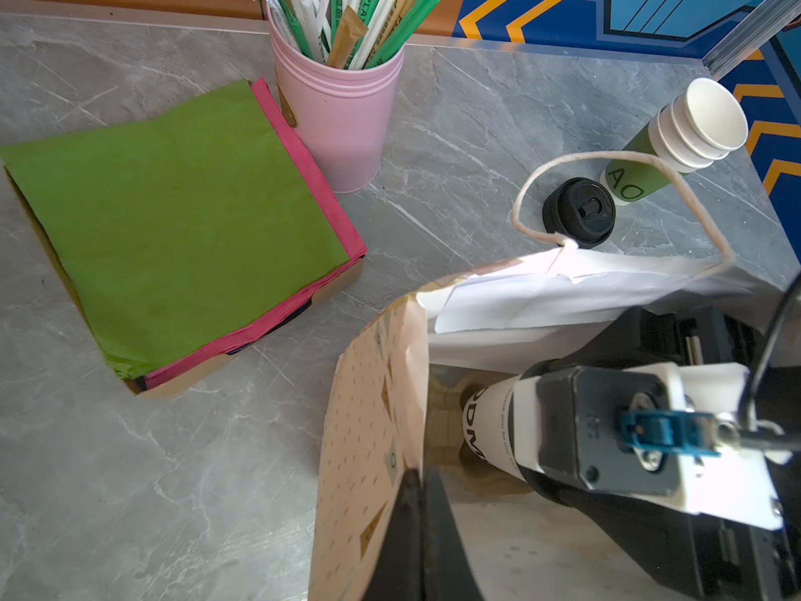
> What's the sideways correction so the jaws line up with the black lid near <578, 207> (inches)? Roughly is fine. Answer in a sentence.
Compared with the fingertips, the black lid near <578, 207> sits off to the side by 8 in to the right.
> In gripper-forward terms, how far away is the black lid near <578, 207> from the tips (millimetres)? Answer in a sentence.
Along the tool axis, the black lid near <578, 207> sits beyond the tool tip by 362 mm.
